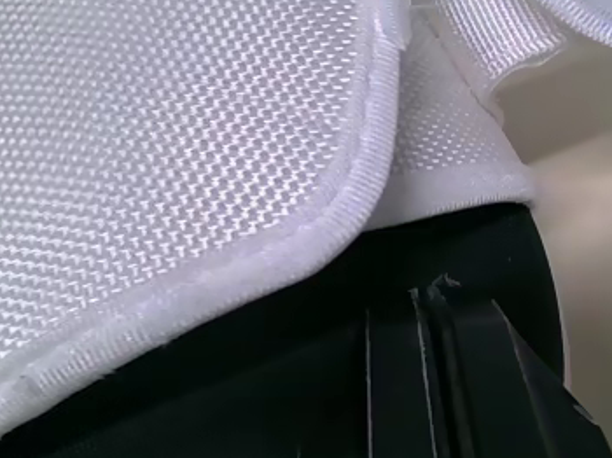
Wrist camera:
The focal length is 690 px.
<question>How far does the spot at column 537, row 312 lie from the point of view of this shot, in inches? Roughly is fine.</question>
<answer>4 in.</answer>
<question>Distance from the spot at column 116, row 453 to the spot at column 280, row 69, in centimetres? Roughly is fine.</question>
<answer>5 cm.</answer>
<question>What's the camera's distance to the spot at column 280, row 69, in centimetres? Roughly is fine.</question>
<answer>9 cm.</answer>
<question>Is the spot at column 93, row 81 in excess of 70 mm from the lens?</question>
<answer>Yes.</answer>
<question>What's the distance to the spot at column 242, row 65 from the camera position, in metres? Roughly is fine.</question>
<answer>0.09 m.</answer>
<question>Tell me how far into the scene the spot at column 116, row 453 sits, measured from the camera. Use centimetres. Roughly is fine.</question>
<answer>9 cm.</answer>
